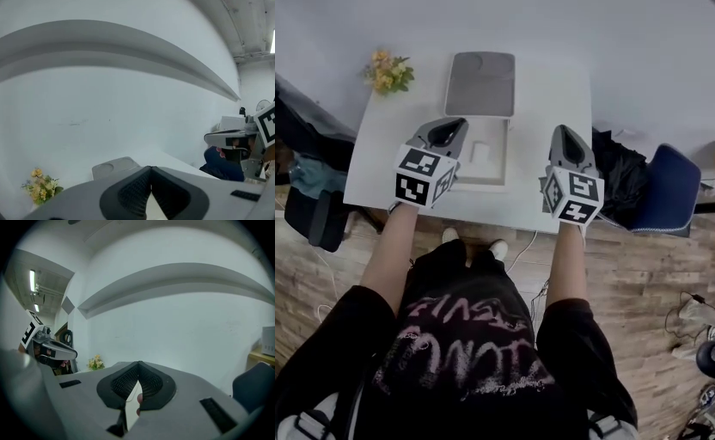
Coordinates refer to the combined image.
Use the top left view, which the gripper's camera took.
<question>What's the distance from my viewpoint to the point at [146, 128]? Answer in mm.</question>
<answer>545 millimetres.</answer>
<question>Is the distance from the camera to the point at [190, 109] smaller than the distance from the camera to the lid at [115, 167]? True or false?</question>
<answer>False.</answer>
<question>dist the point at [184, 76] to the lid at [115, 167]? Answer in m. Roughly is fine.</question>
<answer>0.85 metres.</answer>
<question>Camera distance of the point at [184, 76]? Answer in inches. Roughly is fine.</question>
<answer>28 inches.</answer>
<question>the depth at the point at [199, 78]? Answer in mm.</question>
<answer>851 millimetres.</answer>
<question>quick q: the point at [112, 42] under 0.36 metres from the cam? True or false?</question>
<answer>False.</answer>
